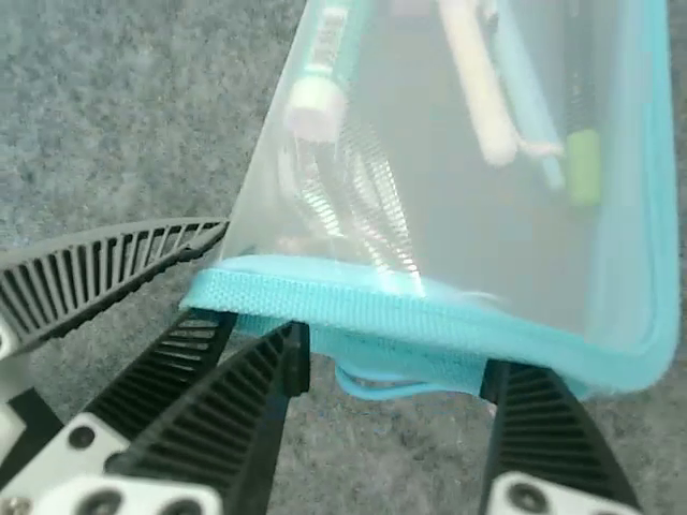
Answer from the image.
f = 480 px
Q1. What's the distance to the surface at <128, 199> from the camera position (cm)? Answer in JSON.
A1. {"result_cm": 24.4}

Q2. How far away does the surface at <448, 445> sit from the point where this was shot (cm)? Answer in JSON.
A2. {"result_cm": 26.1}

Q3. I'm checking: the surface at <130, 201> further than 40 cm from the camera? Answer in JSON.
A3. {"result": false}

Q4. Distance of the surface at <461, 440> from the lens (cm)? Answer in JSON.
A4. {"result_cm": 26.1}

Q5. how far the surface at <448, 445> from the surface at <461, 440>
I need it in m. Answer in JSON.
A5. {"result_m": 0.007}

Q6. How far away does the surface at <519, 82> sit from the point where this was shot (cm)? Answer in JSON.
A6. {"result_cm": 19.2}

